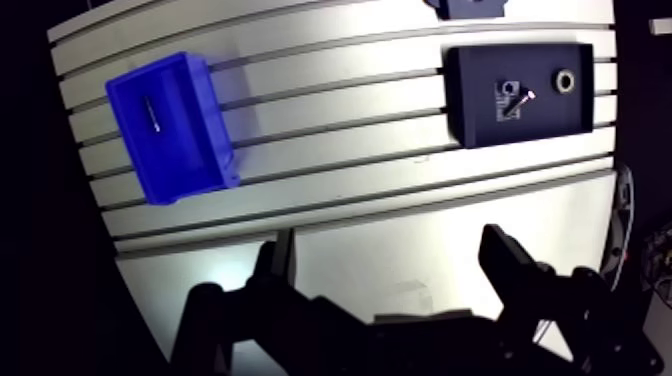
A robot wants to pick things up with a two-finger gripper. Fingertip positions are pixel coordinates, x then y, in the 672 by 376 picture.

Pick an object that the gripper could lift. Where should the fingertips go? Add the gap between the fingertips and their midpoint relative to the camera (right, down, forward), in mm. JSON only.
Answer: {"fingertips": [[192, 122], [231, 112]], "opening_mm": 47, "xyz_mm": [-120, -82, 406]}

